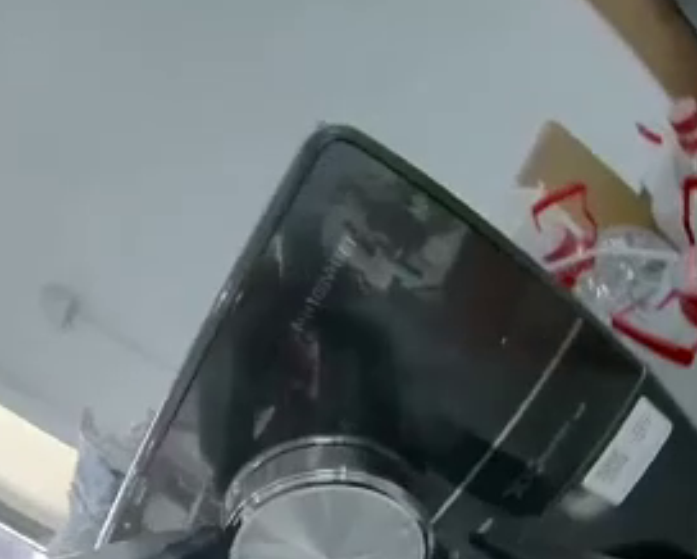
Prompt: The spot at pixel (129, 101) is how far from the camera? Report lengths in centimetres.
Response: 72.4

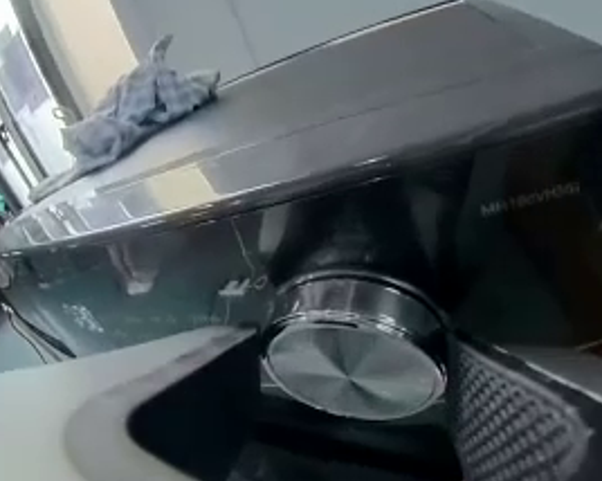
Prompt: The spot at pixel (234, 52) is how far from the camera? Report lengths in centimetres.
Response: 80.3

